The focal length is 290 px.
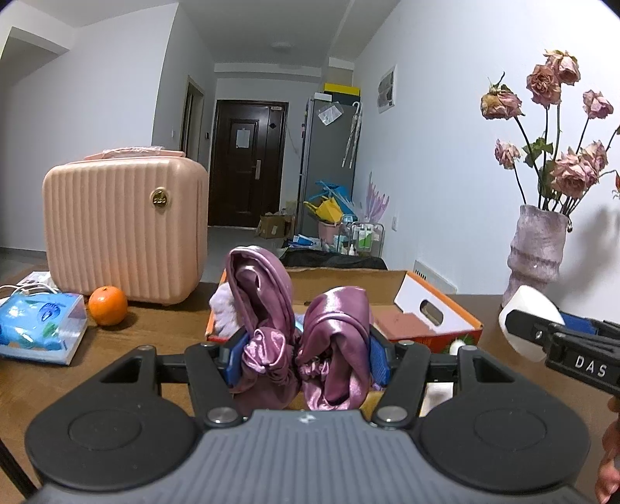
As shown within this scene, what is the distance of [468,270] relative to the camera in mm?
1047

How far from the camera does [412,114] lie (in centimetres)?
155.8

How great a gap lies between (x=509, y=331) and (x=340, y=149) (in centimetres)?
288.1

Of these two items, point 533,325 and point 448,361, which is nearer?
point 448,361

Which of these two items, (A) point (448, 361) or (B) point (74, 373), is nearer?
(A) point (448, 361)

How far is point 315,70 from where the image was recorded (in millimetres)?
3717

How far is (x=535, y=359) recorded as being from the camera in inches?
6.31

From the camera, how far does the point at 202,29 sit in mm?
2409

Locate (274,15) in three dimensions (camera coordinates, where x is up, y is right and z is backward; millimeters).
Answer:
(2522, -350, -2193)

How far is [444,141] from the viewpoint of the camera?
4.009 feet

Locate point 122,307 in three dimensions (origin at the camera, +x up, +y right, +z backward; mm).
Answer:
(-68, -266, -350)

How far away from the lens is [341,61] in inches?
118.72

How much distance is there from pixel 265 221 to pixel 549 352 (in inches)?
160.56

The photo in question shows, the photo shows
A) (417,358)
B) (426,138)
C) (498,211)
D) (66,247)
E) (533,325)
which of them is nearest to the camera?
(417,358)

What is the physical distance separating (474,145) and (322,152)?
196.6 centimetres

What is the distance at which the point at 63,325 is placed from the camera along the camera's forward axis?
243mm

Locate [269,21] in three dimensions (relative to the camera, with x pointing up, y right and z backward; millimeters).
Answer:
(2567, -419, -2317)

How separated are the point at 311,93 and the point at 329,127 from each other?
189.3 cm

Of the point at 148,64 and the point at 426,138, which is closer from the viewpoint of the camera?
the point at 426,138

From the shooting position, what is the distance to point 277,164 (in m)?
4.43

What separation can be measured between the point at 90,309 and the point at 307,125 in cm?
278.9

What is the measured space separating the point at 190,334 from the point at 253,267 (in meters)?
0.29

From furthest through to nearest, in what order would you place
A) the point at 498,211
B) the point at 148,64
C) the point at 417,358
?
the point at 148,64, the point at 498,211, the point at 417,358
